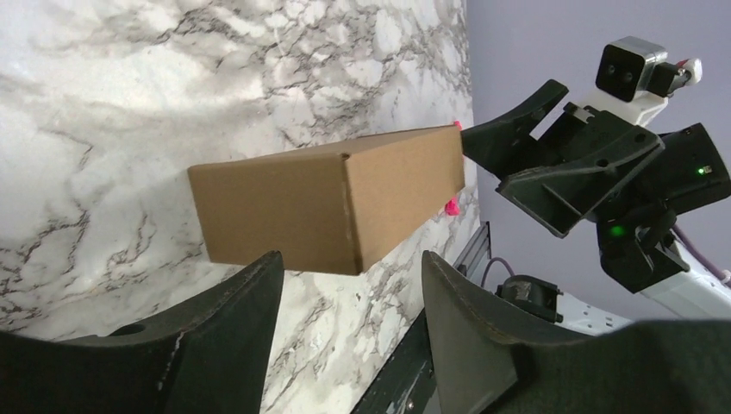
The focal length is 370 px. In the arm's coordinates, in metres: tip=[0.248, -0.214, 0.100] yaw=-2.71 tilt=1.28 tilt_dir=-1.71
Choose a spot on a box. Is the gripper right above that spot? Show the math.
Box: at (326, 203)
Where the gripper would land: (335, 258)
Offset right in the image ≈ -0.005 m
Offset up in the image ≈ 0.022 m
Image right, in the arm's axes = (cos(yaw), sin(yaw)) = (cos(-2.71), sin(-2.71)) = (-0.908, -0.418)
Image up, in the arm's axes = (-sin(yaw), cos(yaw)) = (0.418, -0.908)
Move = offset right · image right + offset up · image up = -0.005 · (-0.908, -0.418) + 0.022 · (0.418, -0.908) = (0.014, -0.018) m
Goal = tip + move = (0.248, -0.214) + (0.014, -0.018) = (0.262, -0.232) m
Distance to move = √(0.014² + (-0.018)²) = 0.023 m
Lined up (within 0.02 m)? 0.023 ≥ 0.02, so no
